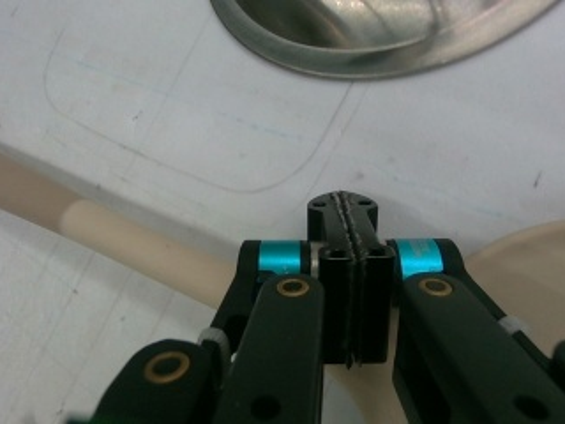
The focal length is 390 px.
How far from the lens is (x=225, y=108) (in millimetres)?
137

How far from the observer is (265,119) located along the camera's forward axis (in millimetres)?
130

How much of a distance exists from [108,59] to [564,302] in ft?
0.601

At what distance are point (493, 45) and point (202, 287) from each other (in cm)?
10.8

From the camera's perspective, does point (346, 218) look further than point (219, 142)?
No

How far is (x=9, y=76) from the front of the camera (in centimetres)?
18.9

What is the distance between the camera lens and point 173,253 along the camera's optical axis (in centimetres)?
12.6

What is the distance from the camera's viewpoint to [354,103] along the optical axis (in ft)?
0.391

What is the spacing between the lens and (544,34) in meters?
0.102

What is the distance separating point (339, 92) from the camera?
122 mm

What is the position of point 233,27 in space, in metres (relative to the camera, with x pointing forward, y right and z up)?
(0.140, -0.018, 0.067)

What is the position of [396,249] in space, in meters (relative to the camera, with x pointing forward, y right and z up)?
(0.076, 0.023, -0.008)

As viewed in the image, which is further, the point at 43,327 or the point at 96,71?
the point at 96,71

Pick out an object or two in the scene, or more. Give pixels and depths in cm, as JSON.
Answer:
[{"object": "spoon", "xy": [103, 234], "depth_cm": 13.6}]

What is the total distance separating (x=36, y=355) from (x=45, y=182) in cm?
6.6

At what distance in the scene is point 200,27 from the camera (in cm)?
15.0

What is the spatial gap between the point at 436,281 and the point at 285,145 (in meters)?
0.073

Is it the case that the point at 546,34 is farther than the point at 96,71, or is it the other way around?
the point at 96,71
